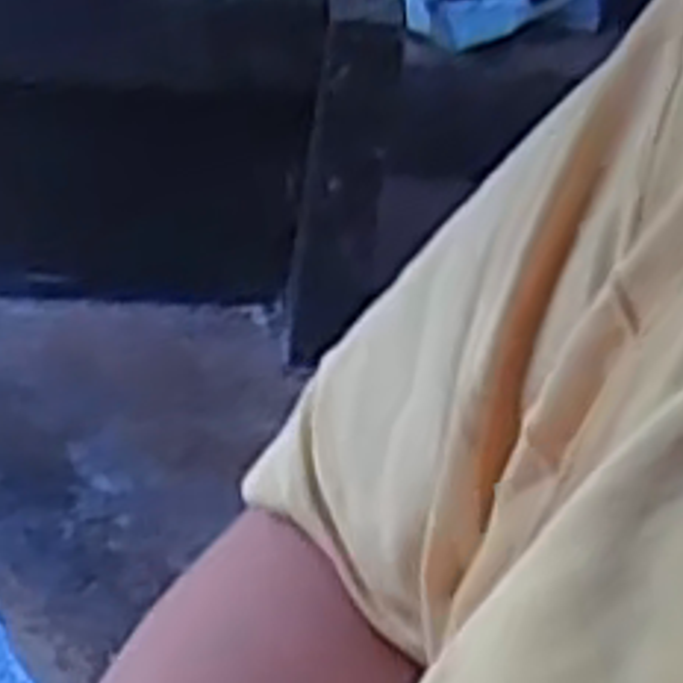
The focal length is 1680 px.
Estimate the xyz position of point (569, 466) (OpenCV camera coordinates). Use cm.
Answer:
(4.1, 2.3, 30.6)

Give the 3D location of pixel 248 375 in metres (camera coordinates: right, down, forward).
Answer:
(-0.041, 0.015, 0.751)

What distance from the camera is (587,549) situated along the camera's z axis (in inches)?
10.91

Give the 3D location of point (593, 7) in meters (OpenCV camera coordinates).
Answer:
(0.116, -0.153, 0.793)

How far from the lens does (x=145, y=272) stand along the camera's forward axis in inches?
30.38

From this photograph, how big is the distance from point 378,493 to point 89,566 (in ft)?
1.013

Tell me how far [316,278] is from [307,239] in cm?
2.4

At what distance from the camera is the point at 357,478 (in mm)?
390

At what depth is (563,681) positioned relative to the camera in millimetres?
275

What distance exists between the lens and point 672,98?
0.302 m

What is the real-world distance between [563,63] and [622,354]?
0.523 metres

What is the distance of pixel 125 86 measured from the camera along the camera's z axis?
0.670 m

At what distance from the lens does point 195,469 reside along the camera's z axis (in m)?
0.709

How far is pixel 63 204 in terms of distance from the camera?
721mm

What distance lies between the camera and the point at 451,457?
1.109 ft
